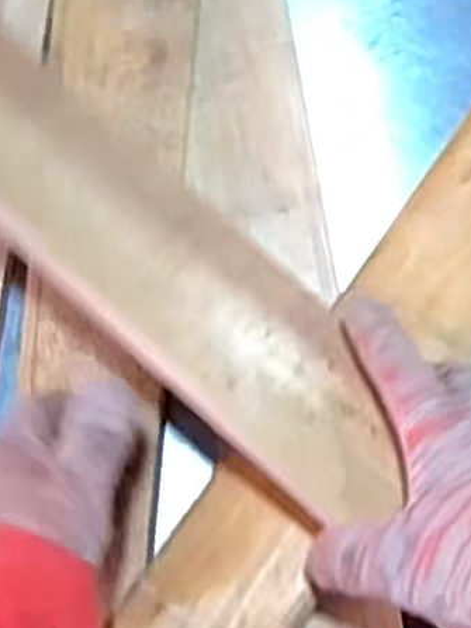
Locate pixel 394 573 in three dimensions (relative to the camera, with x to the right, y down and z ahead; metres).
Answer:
(0.060, 0.098, 0.368)

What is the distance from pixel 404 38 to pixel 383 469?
0.269m

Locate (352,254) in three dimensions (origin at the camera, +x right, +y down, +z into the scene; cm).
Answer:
(6.2, -3.1, 53.9)

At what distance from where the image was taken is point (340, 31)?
0.566 metres

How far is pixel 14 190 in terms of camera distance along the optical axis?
42.9 cm

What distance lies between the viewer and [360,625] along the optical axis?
0.503m

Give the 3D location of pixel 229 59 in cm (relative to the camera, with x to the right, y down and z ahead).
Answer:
(-0.3, -13.8, 55.8)

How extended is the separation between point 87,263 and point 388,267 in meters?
0.162

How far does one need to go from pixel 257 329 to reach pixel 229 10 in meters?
0.216

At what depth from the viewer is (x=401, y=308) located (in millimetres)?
492

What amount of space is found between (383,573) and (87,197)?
0.203m

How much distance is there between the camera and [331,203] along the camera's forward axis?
21.36 inches

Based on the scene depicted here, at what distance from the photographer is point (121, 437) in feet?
1.403

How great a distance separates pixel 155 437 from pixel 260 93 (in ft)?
0.643

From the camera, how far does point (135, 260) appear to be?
1.415 ft

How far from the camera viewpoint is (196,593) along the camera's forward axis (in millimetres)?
458

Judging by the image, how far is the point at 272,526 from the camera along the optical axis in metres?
0.462
